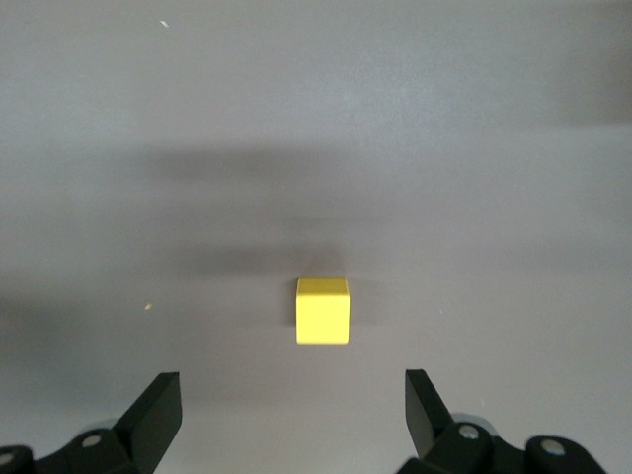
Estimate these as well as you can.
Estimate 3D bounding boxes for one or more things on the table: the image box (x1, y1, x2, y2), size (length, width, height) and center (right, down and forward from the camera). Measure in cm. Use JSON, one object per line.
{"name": "yellow cube", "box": [296, 278, 351, 345], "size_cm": [5.3, 4.9, 4.5], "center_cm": [0.7, 7.0, 37.5]}

